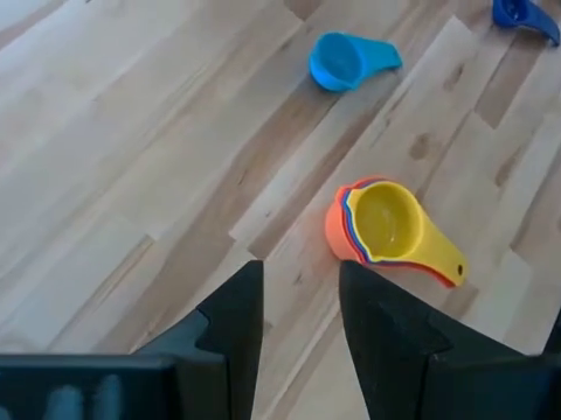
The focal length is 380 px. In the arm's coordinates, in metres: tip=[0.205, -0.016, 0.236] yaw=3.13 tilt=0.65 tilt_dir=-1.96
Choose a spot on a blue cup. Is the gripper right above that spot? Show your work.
Blue cup: at (351, 57)
Going straight down, the gripper lands at: (209, 301)
Error right in the image ≈ 0.143 m
Error up in the image ≈ 0.261 m
Image right, in the arm's axes = (cos(yaw), sin(yaw)) = (cos(3.13), sin(3.13)) = (-1.000, 0.012)
Image up, in the arm's axes = (-sin(yaw), cos(yaw)) = (-0.012, -1.000)
Move = error right · image right + error up · image up = 0.143 · (-1.000, 0.012) + 0.261 · (-0.012, -1.000) = (-0.146, -0.259) m
Target = tip + move = (0.205, -0.016) + (-0.146, -0.259) = (0.059, -0.275) m
Length of the move = √((-0.146)² + (-0.259)²) = 0.297 m
Lined up (within 0.02 m)? 0.297 ≥ 0.02, so no
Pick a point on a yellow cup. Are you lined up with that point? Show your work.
Yellow cup: at (400, 239)
Going straight down, the gripper lands at: (209, 301)
Error right in the image ≈ 0.170 m
Error up in the image ≈ 0.055 m
Image right, in the arm's axes = (cos(yaw), sin(yaw)) = (cos(3.13), sin(3.13)) = (-1.000, 0.012)
Image up, in the arm's axes = (-sin(yaw), cos(yaw)) = (-0.012, -1.000)
Move = error right · image right + error up · image up = 0.170 · (-1.000, 0.012) + 0.055 · (-0.012, -1.000) = (-0.171, -0.053) m
Target = tip + move = (0.205, -0.016) + (-0.171, -0.053) = (0.034, -0.069) m
Length of the move = √((-0.171)² + (-0.053)²) = 0.179 m
Lined up (within 0.02 m)? 0.179 ≥ 0.02, so no
